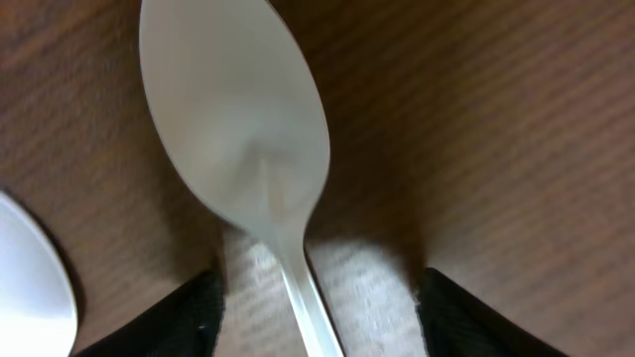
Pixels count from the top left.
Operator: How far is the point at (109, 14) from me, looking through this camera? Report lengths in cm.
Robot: It's 7 cm away.
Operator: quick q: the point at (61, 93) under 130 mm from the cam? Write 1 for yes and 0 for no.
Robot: 1
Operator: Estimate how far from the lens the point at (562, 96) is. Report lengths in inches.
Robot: About 3 in from the camera.
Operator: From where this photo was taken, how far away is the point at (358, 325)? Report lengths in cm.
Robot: 10 cm.
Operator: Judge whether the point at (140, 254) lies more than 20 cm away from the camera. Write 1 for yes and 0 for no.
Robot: 0
